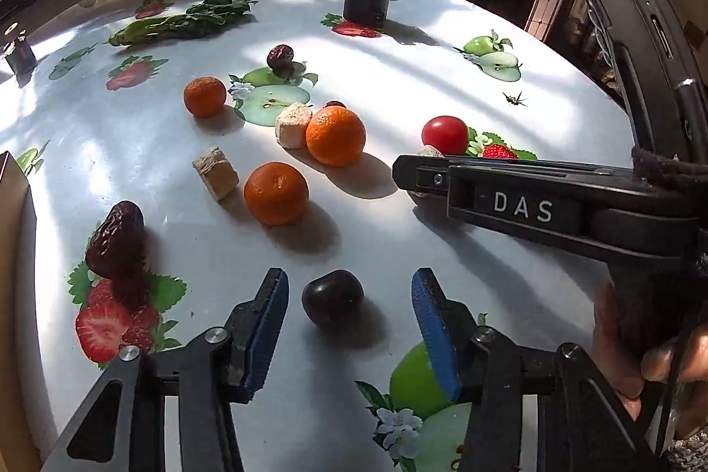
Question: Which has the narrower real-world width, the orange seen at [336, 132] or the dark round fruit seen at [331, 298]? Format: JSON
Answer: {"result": "dark round fruit"}

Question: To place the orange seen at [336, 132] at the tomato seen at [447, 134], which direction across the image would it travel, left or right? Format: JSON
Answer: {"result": "right"}

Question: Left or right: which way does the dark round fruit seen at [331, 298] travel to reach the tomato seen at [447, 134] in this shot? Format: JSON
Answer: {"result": "right"}

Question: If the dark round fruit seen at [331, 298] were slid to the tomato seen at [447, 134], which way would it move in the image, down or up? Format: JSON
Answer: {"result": "up"}

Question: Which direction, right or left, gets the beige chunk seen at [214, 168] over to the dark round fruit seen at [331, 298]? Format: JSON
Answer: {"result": "right"}

